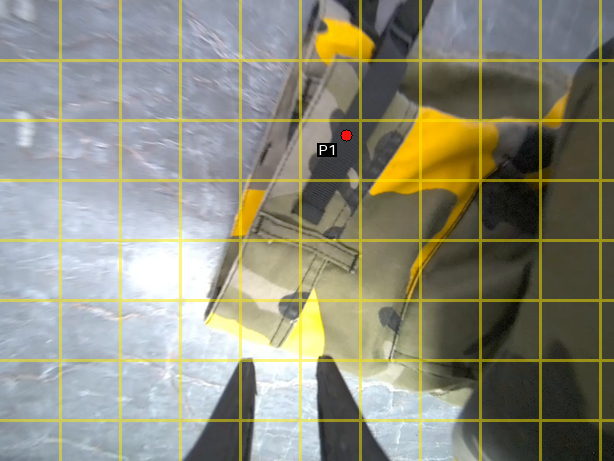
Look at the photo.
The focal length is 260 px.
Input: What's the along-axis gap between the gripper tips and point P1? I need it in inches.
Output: ~2.7in
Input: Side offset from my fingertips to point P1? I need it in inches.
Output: right: 1.4in
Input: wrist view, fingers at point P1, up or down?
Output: up
